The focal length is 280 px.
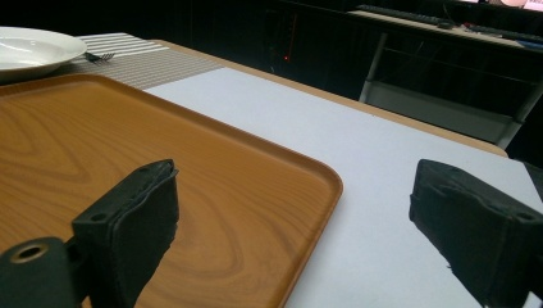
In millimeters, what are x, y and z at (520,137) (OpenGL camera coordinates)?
(1243, 78, -1376)

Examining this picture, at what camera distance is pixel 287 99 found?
1.443 feet

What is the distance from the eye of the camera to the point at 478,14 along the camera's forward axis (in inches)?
50.00

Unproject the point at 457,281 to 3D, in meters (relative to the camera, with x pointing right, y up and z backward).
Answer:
(0.132, -0.091, -0.196)

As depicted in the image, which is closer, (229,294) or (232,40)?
(229,294)

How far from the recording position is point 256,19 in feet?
5.293

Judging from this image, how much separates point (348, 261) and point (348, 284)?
0.019 meters

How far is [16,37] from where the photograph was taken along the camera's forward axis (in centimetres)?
42.5

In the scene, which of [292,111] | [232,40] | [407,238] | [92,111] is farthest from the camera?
[232,40]

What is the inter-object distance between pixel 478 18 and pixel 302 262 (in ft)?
5.255

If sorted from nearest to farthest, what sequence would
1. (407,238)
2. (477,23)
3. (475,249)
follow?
(475,249) → (407,238) → (477,23)

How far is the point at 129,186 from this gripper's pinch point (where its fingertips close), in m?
0.061

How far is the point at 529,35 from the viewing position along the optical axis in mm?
1191

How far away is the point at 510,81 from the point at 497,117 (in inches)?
7.20

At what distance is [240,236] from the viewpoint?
0.638 feet

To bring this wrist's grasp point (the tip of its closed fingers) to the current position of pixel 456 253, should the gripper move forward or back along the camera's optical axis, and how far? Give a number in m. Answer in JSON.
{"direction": "back", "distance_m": 0.036}

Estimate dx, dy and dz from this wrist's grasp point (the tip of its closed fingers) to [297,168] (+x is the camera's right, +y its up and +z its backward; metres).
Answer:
(0.017, -0.008, -0.162)

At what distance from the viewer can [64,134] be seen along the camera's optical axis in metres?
0.266

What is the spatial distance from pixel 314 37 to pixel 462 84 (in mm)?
860

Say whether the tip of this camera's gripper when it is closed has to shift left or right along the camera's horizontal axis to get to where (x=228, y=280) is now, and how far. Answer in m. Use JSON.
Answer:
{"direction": "left", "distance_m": 0.034}

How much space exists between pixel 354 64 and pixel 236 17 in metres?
0.747

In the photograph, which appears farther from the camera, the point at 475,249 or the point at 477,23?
the point at 477,23

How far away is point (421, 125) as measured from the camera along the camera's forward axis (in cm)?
45.7

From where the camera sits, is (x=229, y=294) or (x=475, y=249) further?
(x=229, y=294)

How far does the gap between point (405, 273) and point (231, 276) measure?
121 millimetres

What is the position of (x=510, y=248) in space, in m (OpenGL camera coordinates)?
(0.053, -0.021, -0.061)

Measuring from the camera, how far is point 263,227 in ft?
0.673
